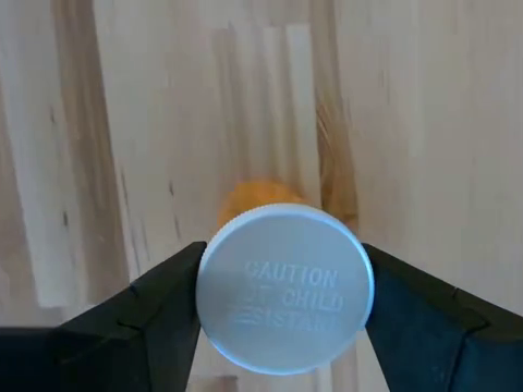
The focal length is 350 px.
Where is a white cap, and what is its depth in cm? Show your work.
Position in the image: (287, 284)
Edge pixels: (196, 289), (373, 289)
Size in pixels = 373 - 196 = 177 px
Physical size ≈ 4.3 cm
Distance = focal length × physical size / size in pixels = 350 × 4.3 / 177 = 8.5 cm
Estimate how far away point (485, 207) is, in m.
0.16
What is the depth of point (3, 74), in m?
0.15
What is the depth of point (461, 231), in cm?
16.1
